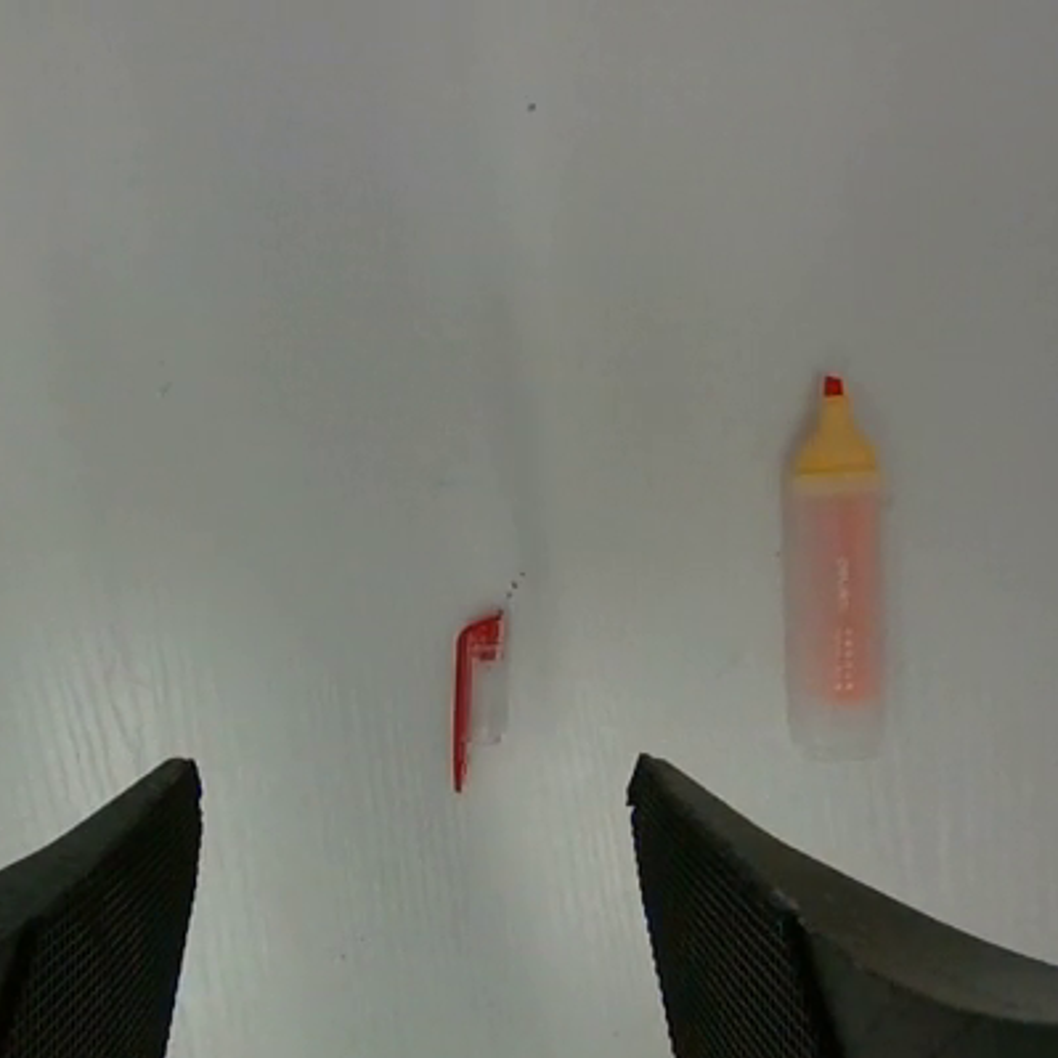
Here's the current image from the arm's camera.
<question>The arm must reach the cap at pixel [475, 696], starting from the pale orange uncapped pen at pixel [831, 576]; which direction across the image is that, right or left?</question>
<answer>Left</answer>
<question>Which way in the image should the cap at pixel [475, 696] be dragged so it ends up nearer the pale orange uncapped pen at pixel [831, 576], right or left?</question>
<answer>Right</answer>
